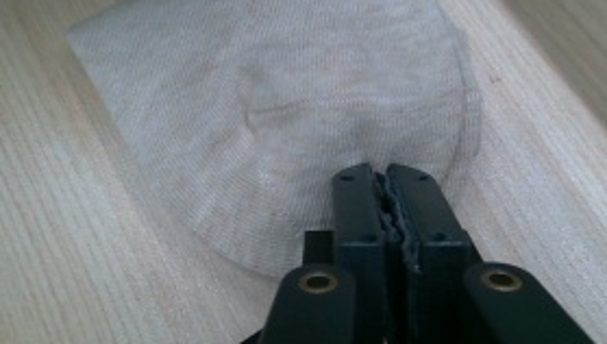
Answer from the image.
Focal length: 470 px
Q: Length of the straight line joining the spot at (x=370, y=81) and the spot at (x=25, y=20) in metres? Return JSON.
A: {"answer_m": 0.106}
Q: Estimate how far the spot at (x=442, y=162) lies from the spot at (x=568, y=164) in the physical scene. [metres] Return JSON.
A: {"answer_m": 0.049}
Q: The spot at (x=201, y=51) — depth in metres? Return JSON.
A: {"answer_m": 0.113}
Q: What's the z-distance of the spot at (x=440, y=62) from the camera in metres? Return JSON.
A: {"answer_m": 0.090}
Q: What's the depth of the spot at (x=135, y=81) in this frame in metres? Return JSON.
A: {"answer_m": 0.118}
